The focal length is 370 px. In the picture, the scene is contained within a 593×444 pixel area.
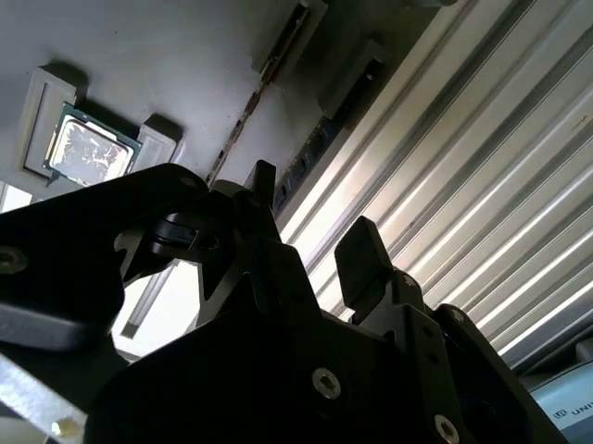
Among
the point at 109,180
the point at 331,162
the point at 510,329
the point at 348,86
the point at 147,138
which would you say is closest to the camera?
the point at 109,180

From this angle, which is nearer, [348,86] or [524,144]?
[348,86]

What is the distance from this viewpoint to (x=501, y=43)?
0.17m

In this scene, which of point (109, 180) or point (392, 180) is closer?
point (109, 180)

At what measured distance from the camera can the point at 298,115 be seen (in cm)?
18.0

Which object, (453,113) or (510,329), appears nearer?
(453,113)

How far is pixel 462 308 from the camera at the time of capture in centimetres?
26.2

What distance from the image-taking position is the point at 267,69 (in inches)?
5.84

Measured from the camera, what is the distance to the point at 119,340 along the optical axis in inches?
10.59

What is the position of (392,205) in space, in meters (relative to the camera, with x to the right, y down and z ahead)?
(0.057, -0.009, 0.216)

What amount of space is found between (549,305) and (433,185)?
145mm

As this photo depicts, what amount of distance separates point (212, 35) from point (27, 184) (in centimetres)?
12.7

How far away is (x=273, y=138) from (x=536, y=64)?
0.439ft

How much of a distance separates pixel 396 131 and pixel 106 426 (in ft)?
0.59

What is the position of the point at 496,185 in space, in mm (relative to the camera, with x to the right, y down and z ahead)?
(117, -21, 212)

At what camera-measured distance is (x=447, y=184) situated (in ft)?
0.69

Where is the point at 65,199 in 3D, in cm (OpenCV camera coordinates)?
(-5.1, -0.5, 8.1)

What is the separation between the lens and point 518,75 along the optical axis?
0.592 feet

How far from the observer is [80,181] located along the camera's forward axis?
18.0 centimetres

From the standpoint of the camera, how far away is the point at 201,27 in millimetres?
158

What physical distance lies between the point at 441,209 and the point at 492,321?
114 mm

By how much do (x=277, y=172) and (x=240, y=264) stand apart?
0.10 meters

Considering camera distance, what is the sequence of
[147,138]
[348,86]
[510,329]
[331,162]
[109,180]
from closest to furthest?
[109,180] → [348,86] → [147,138] → [331,162] → [510,329]
